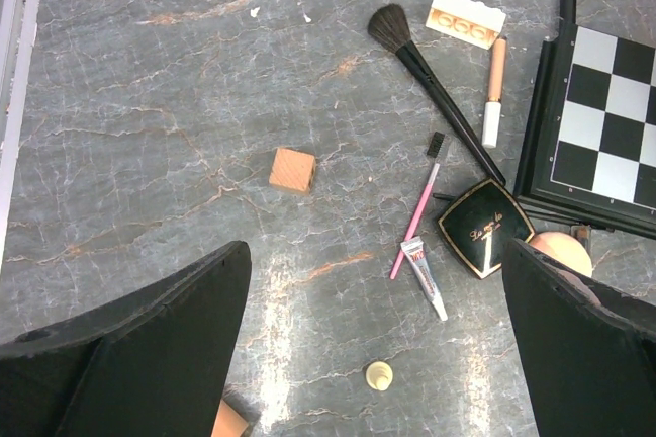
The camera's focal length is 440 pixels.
(1) Would moving the gripper rightward in the image take it from the white brick at (x=464, y=18) toward the orange block at (x=292, y=169)?
Solution: No
(2) After rotating the picture a whole turn, is the orange block at (x=292, y=169) on the right or left of the black square compact?
Solution: Left
(3) Compared with the orange block at (x=292, y=169), does the black square compact have more room between it and the photo's bottom edge?
Solution: No
(4) If you pan a magnifier upward starting at the photo's bottom edge, which of the cream cap at (x=379, y=374) or the black square compact does it pass over first?
Solution: The cream cap
(5) If x increases rightward in the image, is the image x of the cream cap at (x=379, y=374) minus the image x of the black square compact positive or negative?
Solution: Negative
